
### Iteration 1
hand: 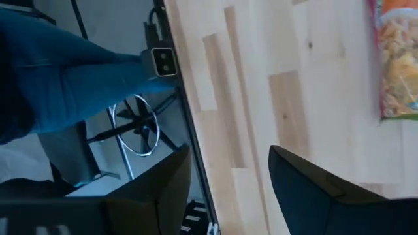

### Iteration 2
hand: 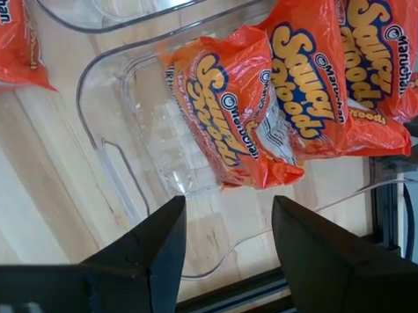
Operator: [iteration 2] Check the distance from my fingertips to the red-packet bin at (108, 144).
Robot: 195 millimeters
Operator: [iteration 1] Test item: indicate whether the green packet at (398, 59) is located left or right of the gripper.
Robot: right
